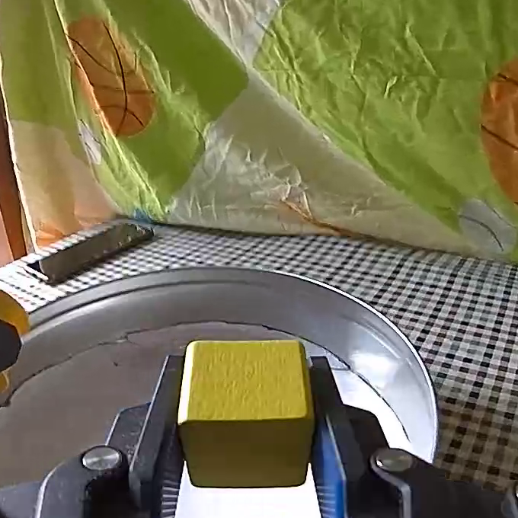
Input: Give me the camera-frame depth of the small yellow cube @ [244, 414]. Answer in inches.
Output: about 3.5 inches
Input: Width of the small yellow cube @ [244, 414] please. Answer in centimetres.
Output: about 2.8 centimetres
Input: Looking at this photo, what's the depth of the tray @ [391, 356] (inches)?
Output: about 10.0 inches
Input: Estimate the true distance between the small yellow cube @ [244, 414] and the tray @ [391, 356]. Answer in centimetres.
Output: about 18.8 centimetres
